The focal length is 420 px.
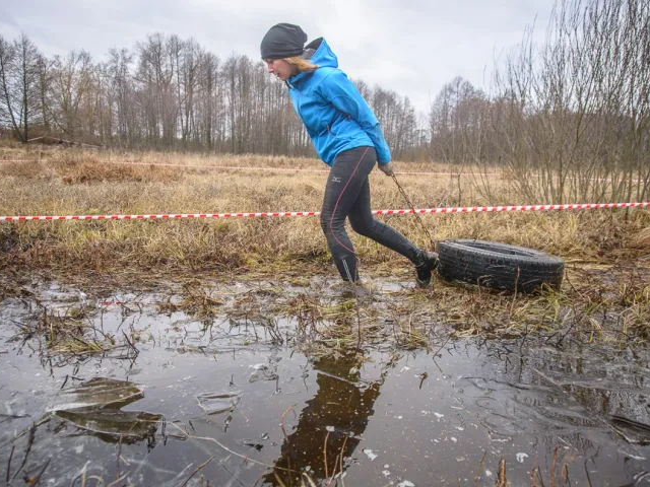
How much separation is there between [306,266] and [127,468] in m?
3.44

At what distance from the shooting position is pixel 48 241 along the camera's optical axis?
5.37 meters

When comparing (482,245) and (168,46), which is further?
(168,46)

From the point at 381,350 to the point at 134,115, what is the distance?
5134 centimetres

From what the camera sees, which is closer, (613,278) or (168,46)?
(613,278)

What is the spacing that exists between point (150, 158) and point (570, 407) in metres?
24.0

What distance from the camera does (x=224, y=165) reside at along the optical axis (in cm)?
2273

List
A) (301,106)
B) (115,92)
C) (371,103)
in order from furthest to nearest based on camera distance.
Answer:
(371,103) > (115,92) > (301,106)

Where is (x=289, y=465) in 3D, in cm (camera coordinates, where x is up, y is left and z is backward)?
(-86, 14, -165)

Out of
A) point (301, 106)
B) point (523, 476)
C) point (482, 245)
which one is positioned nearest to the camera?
point (523, 476)

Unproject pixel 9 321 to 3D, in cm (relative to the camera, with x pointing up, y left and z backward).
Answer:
(-57, 232, -310)

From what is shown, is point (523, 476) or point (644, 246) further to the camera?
point (644, 246)

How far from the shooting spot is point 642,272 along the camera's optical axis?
488cm

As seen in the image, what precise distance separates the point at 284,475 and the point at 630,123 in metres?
7.97

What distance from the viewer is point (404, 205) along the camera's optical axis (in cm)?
929

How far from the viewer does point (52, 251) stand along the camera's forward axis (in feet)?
16.1

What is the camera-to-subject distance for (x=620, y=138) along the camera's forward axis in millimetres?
7159

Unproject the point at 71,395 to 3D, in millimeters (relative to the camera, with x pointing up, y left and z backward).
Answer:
(-759, 1269, -2112)

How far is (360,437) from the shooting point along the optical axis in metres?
1.84

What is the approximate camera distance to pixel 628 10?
6.58 m

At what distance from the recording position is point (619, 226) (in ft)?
21.8

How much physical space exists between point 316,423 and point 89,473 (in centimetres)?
92

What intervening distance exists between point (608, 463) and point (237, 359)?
73.9 inches
